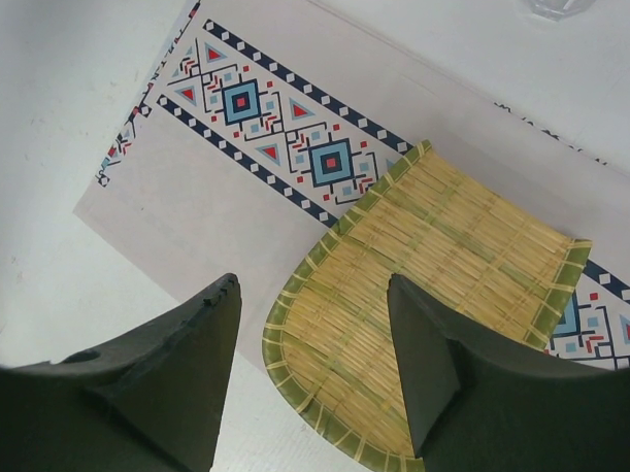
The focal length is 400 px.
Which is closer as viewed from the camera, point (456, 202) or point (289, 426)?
point (456, 202)

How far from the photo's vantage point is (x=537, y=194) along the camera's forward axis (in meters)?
0.280

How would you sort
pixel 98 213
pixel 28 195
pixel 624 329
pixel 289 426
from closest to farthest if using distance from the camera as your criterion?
1. pixel 624 329
2. pixel 289 426
3. pixel 98 213
4. pixel 28 195

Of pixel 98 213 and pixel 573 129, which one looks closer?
pixel 573 129

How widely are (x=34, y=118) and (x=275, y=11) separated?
0.270 meters

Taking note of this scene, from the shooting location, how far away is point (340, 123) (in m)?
0.318

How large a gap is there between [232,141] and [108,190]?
0.134m

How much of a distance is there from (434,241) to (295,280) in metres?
0.103

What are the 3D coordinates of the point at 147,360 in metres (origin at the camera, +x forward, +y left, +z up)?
(0.071, 0.030, -0.022)

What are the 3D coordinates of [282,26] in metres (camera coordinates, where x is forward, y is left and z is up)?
(0.332, 0.027, 0.175)

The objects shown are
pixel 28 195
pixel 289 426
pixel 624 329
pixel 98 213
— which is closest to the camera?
pixel 624 329

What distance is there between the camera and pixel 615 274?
0.267 m

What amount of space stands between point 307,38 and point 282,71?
3.3cm

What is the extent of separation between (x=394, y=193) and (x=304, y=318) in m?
0.115

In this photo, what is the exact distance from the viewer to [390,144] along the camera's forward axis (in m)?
0.307

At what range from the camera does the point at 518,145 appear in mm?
284

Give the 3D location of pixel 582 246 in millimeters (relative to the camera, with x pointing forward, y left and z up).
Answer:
(248, -168, -7)

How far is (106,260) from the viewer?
379 mm

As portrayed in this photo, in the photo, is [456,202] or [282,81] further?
[282,81]

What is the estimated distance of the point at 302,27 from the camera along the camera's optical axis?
0.327 m

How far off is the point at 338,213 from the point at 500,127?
0.134m

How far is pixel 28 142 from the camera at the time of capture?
0.406m

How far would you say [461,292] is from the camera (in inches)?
11.06
